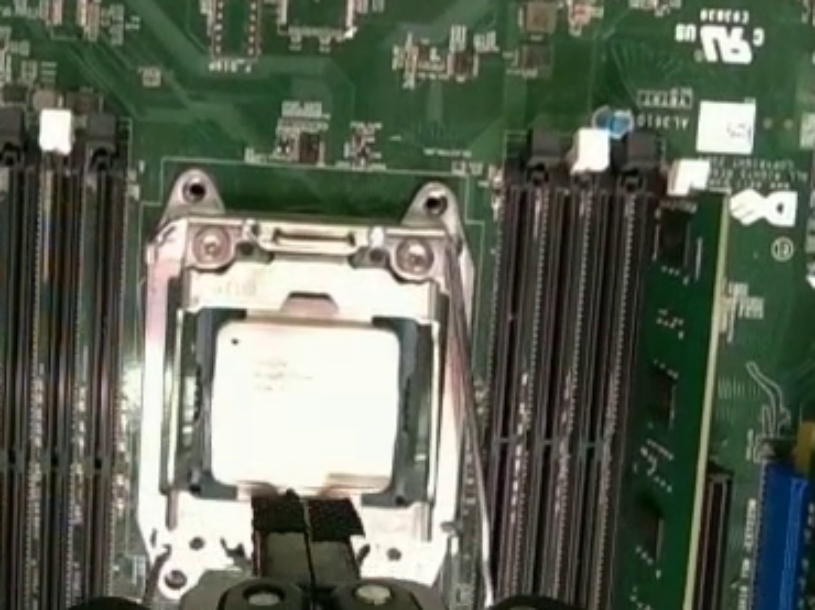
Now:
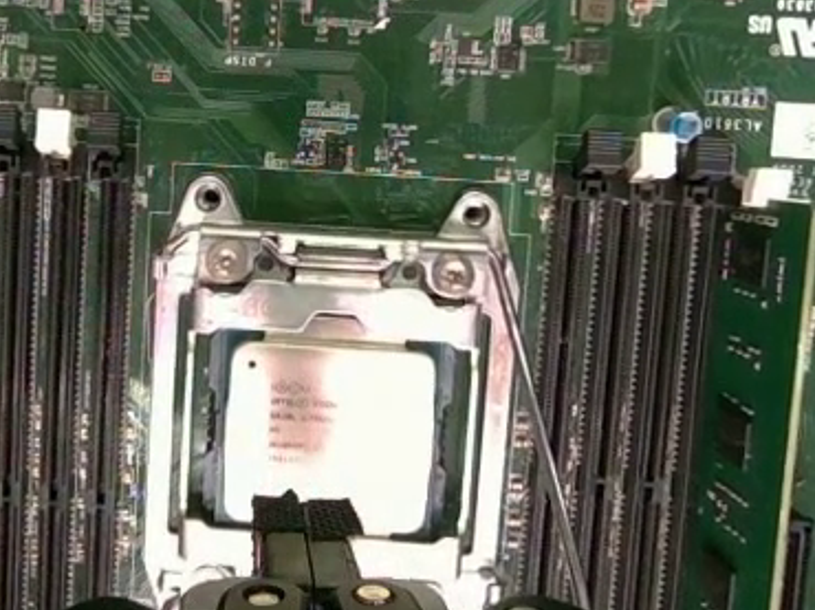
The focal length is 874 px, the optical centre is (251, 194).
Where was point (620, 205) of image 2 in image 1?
[562, 195]
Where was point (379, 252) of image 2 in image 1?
[349, 238]
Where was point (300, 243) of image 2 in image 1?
[278, 230]
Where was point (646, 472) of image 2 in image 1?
[588, 434]
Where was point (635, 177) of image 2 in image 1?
[574, 169]
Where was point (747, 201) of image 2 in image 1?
[671, 189]
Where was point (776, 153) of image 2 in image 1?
[701, 147]
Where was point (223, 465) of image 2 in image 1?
[209, 433]
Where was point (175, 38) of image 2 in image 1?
[163, 46]
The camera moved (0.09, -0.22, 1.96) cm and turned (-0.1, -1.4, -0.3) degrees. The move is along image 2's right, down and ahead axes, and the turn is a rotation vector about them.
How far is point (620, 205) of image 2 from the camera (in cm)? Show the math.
Match in image 1: (562, 195)
Lens distortion: small
Corrected for the turn = (562, 195) rotated by (0.1, 1.4, 0.3) degrees = (586, 195)
Disparity in x = 586 - 620 = -34 px
Pixels from centre = 586 - 251 = 335 px
Depth = (focal length · move right - pixels from centre · move ahead) / disparity = (874 · 0.09 - 335 · 1.96) / (-34) = (78.66 - 656.6) / (-34) = -577.94 / (-34) = 17.0 cm
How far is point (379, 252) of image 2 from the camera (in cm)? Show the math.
Match in image 1: (349, 238)
Lens distortion: small
Corrected for the turn = (349, 238) rotated by (0.1, 1.4, 0.3) degrees = (370, 237)
Disparity in y = 237 - 252 = -15 px
Pixels from centre = 237 - 194 = 43 px
Depth = (focal length · move down - pixels from centre · move ahead) / disparity = (874 · (-0.22) - 43 · 1.96) / (-15) = (-192.28 - 84.28) / (-15) = -276.56 / (-15) = 18.4 cm
